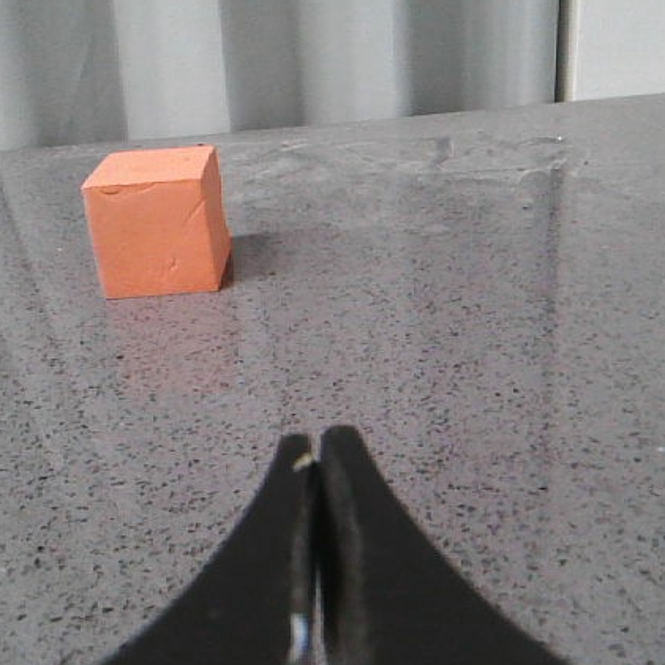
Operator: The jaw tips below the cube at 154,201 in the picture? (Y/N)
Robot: Y.
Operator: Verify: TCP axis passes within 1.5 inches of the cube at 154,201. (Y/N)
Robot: N.
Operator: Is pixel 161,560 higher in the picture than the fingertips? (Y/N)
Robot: N.
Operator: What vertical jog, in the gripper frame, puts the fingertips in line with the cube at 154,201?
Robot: 0.9 inches down.
